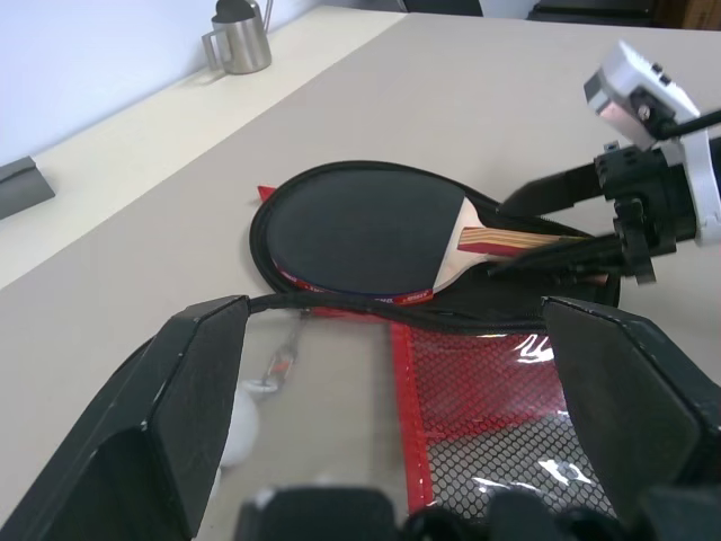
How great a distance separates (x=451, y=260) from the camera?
30.0 centimetres

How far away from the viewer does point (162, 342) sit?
0.070m

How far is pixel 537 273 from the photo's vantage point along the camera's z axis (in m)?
0.285

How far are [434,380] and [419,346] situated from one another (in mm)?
25

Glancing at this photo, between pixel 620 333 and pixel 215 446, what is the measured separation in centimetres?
7.3

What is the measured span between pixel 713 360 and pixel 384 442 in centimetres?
18.3

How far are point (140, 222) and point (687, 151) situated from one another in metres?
0.421

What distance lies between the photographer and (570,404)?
9.0cm

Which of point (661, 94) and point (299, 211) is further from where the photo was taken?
point (299, 211)

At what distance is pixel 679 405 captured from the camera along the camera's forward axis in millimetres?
61

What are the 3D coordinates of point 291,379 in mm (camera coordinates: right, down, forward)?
(-41, 67, 270)

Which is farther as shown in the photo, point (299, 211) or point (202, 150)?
point (202, 150)

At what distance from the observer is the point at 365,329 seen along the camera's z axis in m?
0.295

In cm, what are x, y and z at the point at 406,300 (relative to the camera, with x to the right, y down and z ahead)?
(3.1, 1.9, 29.0)

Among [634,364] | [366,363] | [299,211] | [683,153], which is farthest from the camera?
[299,211]

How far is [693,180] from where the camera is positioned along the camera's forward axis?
197 mm

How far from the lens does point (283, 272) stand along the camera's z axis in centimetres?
32.2

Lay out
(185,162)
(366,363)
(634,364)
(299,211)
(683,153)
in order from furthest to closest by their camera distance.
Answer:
(185,162) → (299,211) → (366,363) → (683,153) → (634,364)

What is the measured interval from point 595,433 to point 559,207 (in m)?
0.249

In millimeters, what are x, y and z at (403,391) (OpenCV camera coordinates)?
(24, 65, 237)

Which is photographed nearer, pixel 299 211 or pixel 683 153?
pixel 683 153

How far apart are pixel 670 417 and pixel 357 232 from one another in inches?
11.77

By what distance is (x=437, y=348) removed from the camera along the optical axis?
0.846ft
